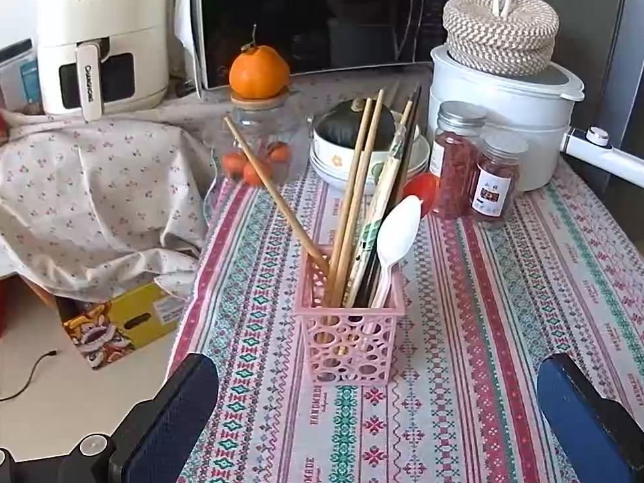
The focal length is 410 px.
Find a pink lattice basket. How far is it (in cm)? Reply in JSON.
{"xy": [350, 345], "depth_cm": 30.4}
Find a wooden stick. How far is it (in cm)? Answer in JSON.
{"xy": [305, 243], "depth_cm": 31.8}
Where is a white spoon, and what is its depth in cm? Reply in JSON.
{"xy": [398, 231], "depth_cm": 29.2}
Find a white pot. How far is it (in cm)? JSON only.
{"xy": [534, 107], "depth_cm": 48.9}
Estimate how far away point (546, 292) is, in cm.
44.5
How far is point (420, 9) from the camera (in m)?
0.633
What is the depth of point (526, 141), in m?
0.522
